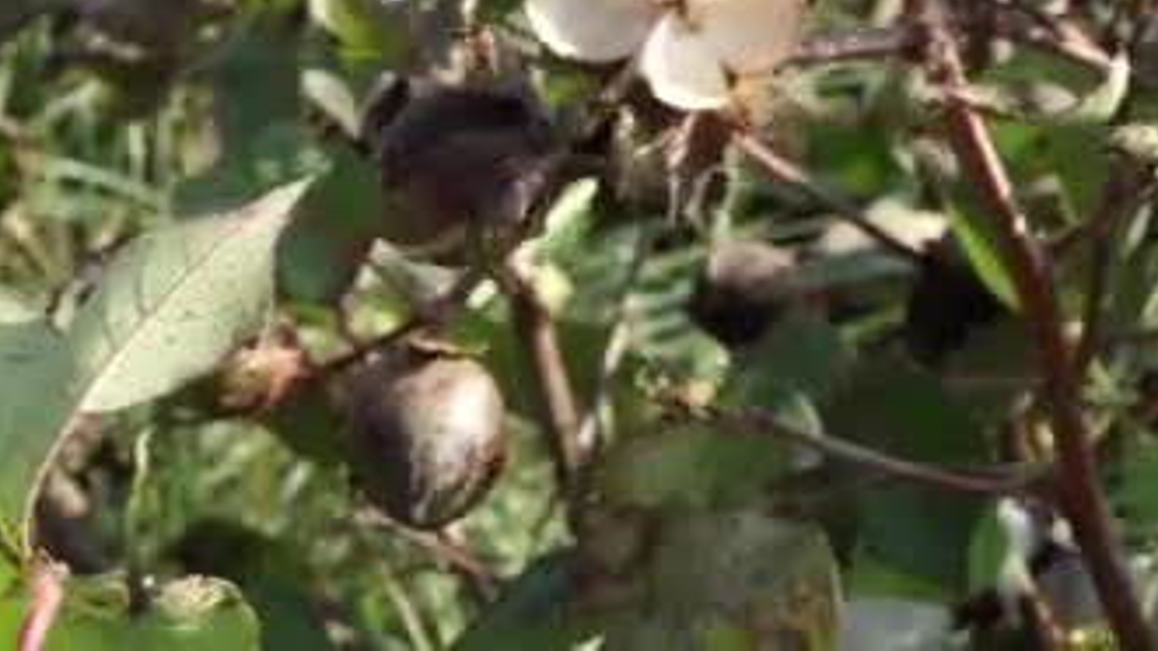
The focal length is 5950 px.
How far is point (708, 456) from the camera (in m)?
1.20
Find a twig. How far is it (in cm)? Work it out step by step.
Position in the image: (879, 456)
Opposite edges: (704, 414), (1033, 488)
Size in pixels = √((1033 − 704)² + (488 − 414)²) = 337 px
Physical size ≈ 6.8 cm
Depth = focal length × physical size ÷ size in pixels = 5950 × 6.8 ÷ 337 = 120.1 cm
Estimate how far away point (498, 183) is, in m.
1.17
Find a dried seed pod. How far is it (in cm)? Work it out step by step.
Position in the image: (456, 159)
Opposite edges: (379, 166), (554, 152)
Size in pixels = √((554 − 379)² + (166 − 152)²) = 176 px
Physical size ≈ 3.5 cm
Depth = focal length × physical size ÷ size in pixels = 5950 × 3.5 ÷ 176 = 118.3 cm
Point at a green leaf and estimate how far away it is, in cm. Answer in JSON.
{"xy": [43, 376], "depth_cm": 98.8}
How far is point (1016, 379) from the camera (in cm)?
131.5
